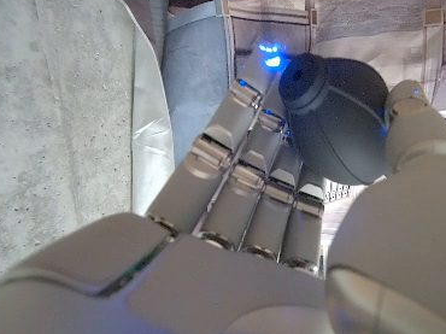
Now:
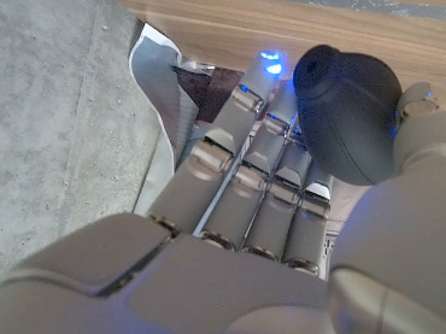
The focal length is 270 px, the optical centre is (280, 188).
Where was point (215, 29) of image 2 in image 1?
out of view
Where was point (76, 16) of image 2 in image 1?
out of view
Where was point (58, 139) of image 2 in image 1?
[31, 50]
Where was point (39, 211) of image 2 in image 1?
[42, 130]
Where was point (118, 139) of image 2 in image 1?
[93, 43]
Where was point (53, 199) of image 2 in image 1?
[51, 116]
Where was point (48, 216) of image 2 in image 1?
[53, 133]
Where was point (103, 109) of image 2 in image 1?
[64, 8]
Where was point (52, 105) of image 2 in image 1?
[9, 10]
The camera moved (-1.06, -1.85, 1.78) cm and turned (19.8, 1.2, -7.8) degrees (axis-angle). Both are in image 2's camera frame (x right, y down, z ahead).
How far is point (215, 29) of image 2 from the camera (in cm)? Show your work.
Match in image 1: out of view, so can't triangulate
Depth by eye ≈ 39.4 cm
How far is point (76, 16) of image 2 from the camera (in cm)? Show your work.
Match in image 1: out of view, so can't triangulate
Depth by eye ≈ 35.8 cm
